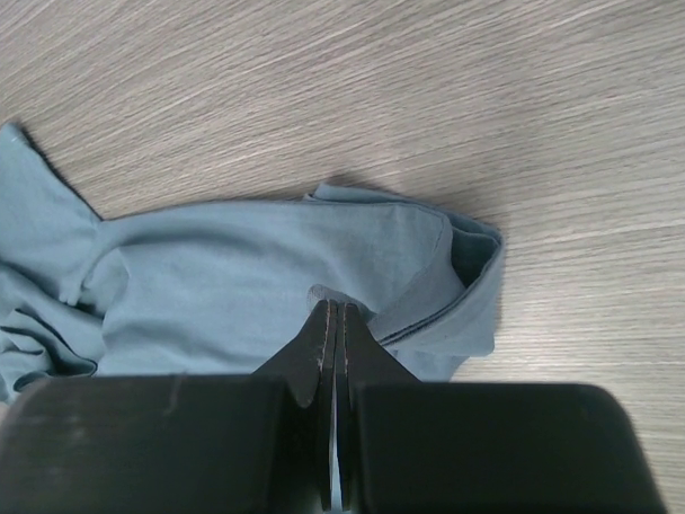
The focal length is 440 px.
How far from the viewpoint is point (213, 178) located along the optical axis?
27.9 centimetres

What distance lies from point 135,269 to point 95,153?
9.3 centimetres

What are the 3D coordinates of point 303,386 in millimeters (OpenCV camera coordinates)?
(-7, 22, 76)

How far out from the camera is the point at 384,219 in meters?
0.232

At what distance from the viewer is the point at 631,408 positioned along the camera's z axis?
8.34 inches

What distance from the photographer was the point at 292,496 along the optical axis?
0.055 meters

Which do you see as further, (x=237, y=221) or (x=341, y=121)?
(x=237, y=221)

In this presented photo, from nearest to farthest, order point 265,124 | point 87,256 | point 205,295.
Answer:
point 265,124, point 205,295, point 87,256

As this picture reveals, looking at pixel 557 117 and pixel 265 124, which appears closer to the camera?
pixel 557 117

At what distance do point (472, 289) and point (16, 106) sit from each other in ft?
1.205

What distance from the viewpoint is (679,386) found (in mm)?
199

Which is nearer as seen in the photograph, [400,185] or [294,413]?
[294,413]

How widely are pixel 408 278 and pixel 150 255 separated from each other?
0.177 meters

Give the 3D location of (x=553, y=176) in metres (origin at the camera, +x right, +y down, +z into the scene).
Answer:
(0.094, -0.036, 0.195)

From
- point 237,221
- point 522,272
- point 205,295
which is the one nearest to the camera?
point 522,272

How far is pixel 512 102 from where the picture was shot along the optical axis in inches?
7.60

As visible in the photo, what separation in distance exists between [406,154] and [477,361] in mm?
117

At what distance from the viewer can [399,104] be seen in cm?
21.4

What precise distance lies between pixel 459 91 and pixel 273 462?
197 millimetres

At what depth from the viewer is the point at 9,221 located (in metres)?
0.395

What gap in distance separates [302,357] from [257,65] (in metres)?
0.198

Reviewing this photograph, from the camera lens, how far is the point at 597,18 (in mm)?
171

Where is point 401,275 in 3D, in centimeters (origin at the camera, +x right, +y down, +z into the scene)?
(3.2, 1.0, 23.7)
